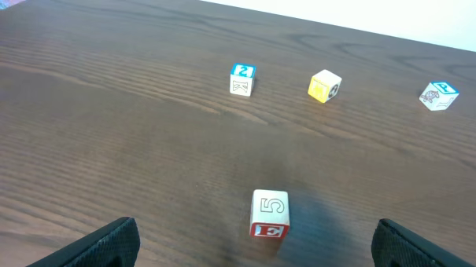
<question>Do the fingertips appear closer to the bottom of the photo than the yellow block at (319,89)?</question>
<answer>Yes.</answer>
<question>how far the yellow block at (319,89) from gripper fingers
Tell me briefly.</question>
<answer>Measured at the fingertips, my distance to the yellow block at (319,89) is 0.290 m.</answer>
